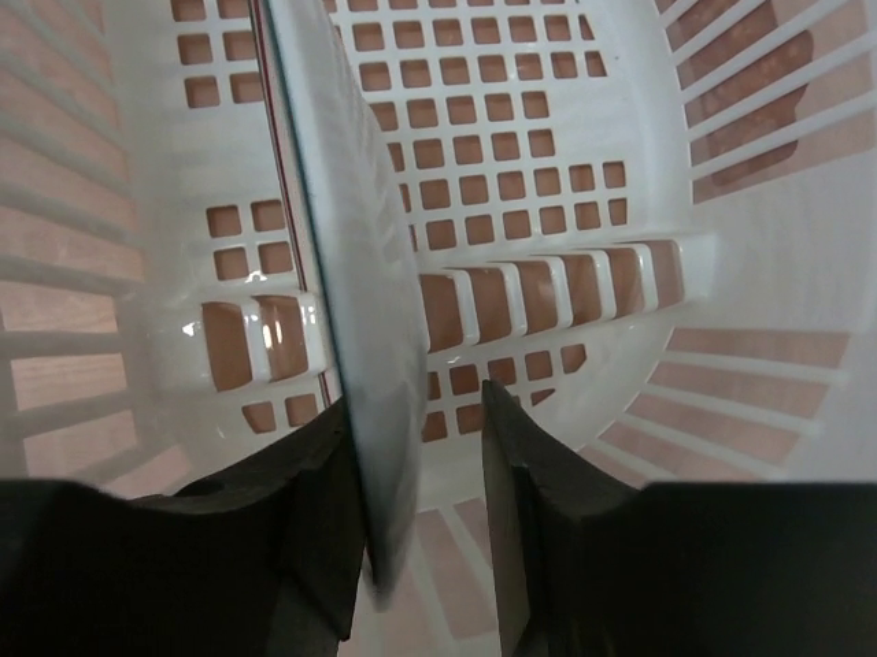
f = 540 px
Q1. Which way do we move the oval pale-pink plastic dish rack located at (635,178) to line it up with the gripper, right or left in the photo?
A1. left

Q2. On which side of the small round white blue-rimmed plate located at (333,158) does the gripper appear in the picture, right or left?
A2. right

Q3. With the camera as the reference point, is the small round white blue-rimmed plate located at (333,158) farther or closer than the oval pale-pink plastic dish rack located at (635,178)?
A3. closer

